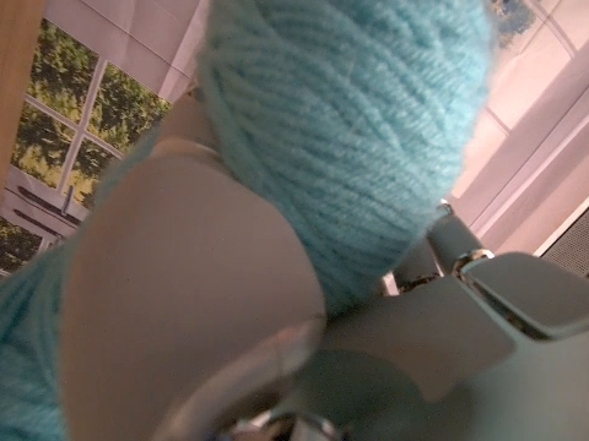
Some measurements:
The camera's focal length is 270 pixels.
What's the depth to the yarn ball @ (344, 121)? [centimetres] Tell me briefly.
In camera coordinates, the yarn ball @ (344, 121) has a depth of 6.6 cm.
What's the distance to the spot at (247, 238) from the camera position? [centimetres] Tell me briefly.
The camera is separated from the spot at (247, 238) by 6.4 cm.
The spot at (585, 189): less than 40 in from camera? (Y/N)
Y
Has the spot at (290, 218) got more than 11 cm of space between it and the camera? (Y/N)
N
